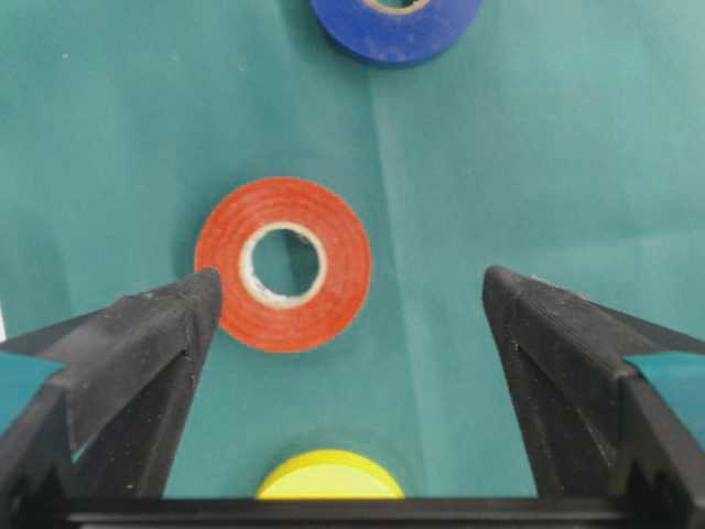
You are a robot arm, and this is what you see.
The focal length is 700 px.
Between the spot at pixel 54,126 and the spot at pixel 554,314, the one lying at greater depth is the spot at pixel 54,126.
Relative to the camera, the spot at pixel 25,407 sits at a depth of 91 mm.
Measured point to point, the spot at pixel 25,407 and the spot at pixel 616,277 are 281 mm apart.
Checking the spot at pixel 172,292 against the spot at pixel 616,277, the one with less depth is the spot at pixel 172,292.
